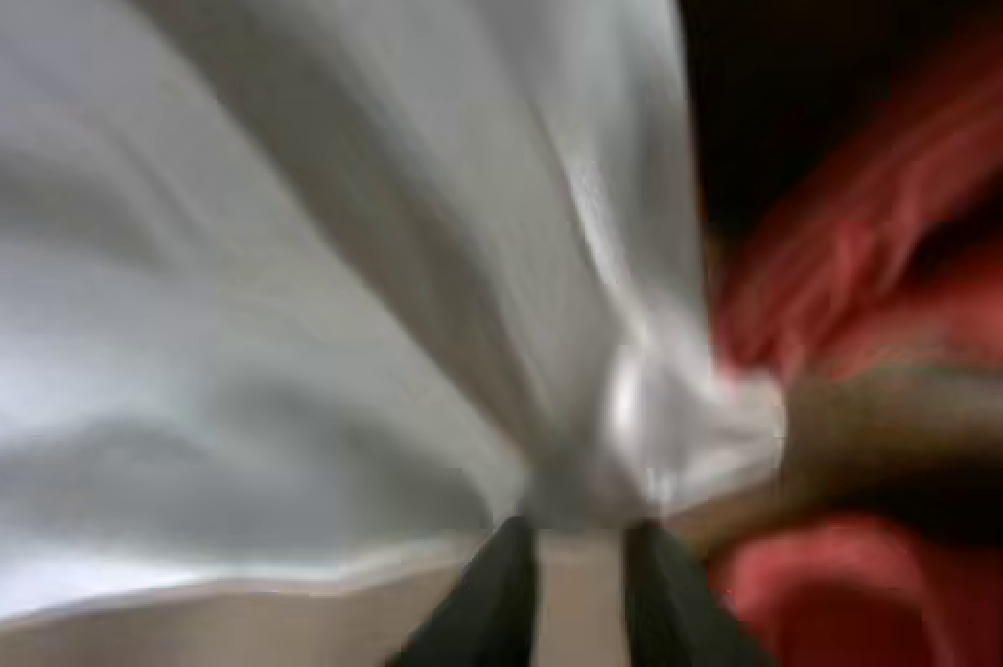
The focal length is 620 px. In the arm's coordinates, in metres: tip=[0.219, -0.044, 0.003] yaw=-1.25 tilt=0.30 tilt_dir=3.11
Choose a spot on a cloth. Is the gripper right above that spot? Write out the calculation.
Cloth: at (643, 428)
Where the gripper would land: (590, 445)
Gap right in the picture ≈ 0.009 m
Gap up in the picture ≈ 0.005 m
Picture right, in the arm's axes = (cos(yaw), sin(yaw)) = (cos(-1.25), sin(-1.25)) = (0.315, -0.949)
Picture up, in the arm's axes = (-sin(yaw), cos(yaw)) = (0.949, 0.315)
Move = gap right · picture right + gap up · picture up = 0.009 · (0.315, -0.949) + 0.005 · (0.949, 0.315) = (0.008, -0.007) m
Target = tip + move = (0.219, -0.044) + (0.008, -0.007) = (0.227, -0.051) m
Distance to move = √(0.008² + (-0.007)²) = 0.011 m
Lined up (within 0.02 m)? 0.011 < 0.02, so yes
